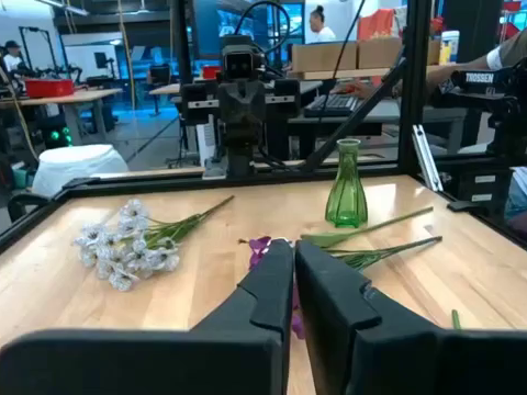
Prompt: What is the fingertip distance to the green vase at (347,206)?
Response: About 44.4 cm.

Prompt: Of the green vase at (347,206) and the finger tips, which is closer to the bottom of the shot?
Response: The finger tips.

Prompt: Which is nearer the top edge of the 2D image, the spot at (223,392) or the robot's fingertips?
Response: The robot's fingertips.

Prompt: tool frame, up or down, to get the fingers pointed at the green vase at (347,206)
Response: Down.

